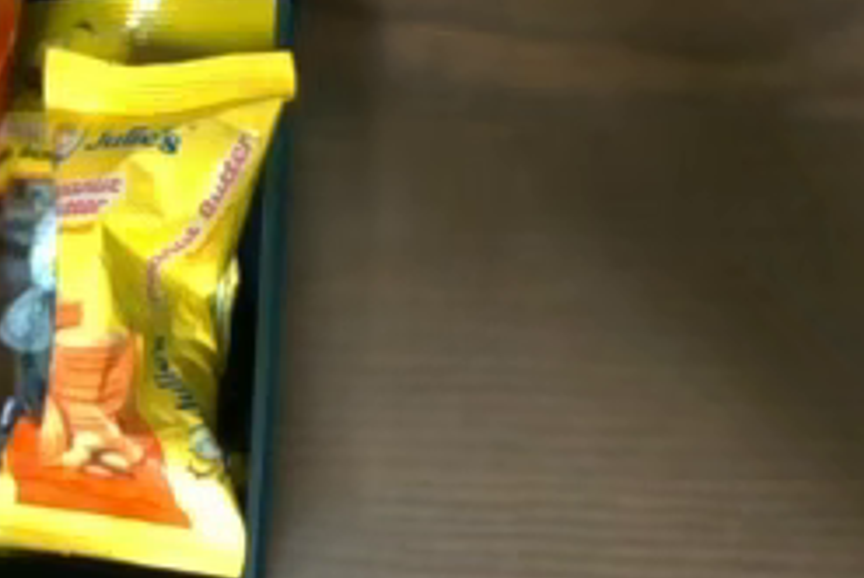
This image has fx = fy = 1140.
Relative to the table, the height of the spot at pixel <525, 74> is 0 cm.
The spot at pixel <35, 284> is 5 cm above the table.
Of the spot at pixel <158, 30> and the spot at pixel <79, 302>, the spot at pixel <158, 30> is lower.
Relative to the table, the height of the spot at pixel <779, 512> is 0 cm.
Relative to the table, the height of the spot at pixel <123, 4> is 3 cm.
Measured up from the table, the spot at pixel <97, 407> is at 9 cm.
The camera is 32 cm above the table.
